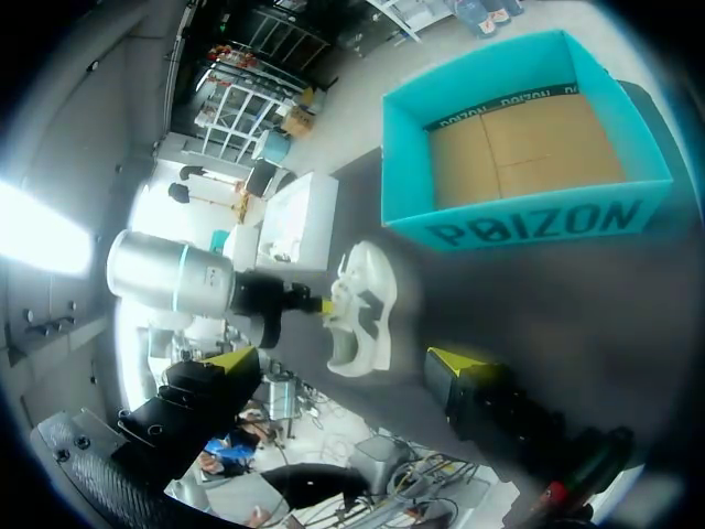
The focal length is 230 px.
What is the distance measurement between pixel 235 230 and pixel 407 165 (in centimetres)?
113.3

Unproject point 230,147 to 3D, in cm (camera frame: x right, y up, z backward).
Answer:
(-254.2, 263.6, -424.0)

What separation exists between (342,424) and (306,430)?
60.9 centimetres

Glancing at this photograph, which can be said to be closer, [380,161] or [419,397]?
[419,397]

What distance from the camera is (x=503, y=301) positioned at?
0.980 feet

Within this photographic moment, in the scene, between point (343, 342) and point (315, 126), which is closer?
point (343, 342)

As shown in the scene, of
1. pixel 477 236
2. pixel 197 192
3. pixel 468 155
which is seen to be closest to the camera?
pixel 477 236

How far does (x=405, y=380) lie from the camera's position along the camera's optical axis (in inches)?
16.17

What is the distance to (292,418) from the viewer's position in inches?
76.43

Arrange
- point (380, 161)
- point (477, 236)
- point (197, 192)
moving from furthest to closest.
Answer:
1. point (197, 192)
2. point (380, 161)
3. point (477, 236)

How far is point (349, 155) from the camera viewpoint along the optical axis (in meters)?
2.07

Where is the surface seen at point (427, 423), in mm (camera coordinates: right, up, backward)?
(157, -299, -347)

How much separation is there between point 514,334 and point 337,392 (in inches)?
18.09

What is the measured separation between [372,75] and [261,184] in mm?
1877

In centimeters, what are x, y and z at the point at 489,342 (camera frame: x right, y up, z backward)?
(22.9, -12.1, -30.4)

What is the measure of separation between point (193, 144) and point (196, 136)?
23.5 cm

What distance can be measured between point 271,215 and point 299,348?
1.739 feet

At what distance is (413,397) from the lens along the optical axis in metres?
0.39

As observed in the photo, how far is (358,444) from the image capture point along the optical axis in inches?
40.19

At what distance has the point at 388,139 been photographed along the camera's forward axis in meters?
0.35

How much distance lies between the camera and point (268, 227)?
90.4 centimetres

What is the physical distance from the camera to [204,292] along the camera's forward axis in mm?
263

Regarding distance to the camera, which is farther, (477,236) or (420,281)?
(420,281)
